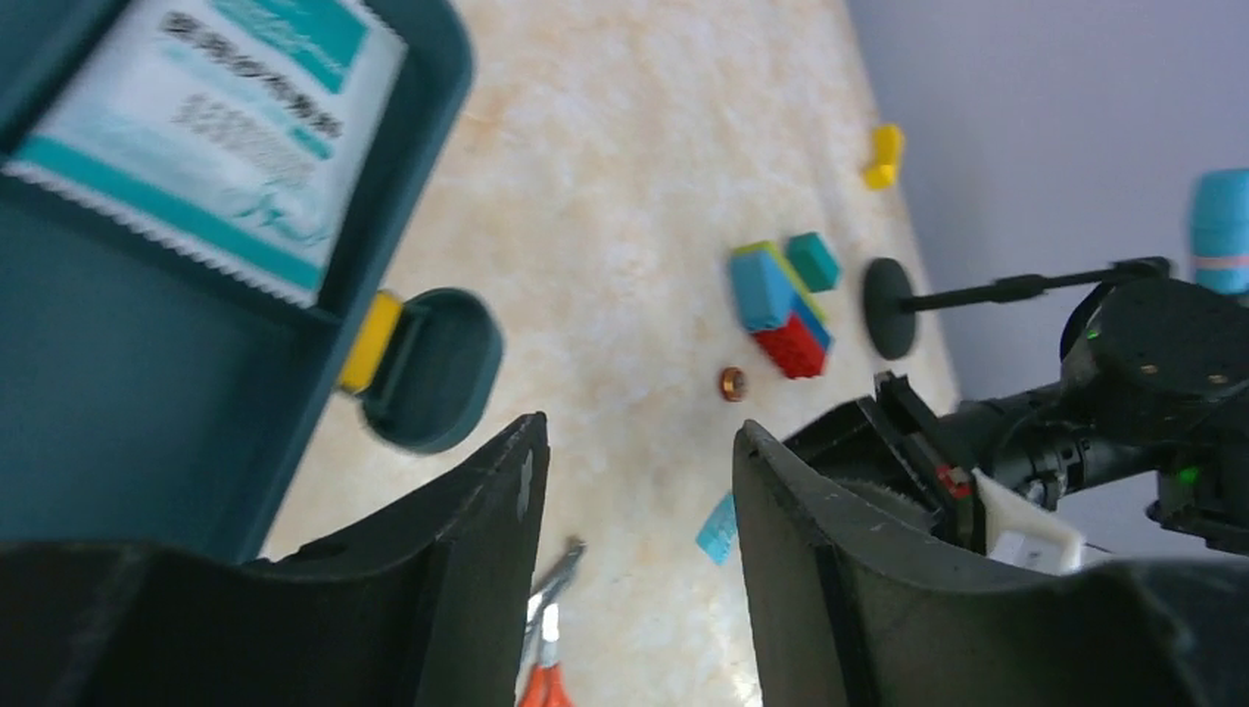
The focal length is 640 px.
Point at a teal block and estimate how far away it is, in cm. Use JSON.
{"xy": [813, 261], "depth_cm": 54.5}
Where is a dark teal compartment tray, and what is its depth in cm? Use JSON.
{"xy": [171, 371], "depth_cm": 15.5}
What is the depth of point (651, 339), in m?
0.43
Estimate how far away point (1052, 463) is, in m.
0.31
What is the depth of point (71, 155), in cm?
13.0
